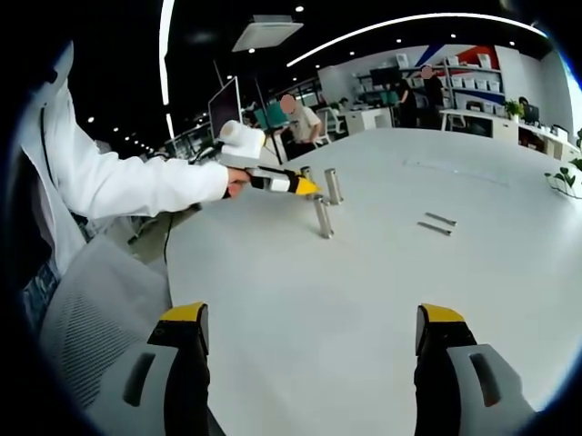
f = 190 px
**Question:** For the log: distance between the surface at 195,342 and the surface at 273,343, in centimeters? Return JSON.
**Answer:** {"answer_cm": 12.6}

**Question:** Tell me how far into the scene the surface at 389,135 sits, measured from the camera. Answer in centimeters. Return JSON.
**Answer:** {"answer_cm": 74.9}

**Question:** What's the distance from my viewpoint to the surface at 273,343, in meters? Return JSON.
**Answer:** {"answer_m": 0.156}

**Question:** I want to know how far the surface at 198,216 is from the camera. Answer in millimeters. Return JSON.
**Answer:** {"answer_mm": 506}

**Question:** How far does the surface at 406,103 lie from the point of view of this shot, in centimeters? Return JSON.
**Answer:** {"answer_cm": 304.0}

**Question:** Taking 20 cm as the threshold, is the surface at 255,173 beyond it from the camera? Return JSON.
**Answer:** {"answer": true}

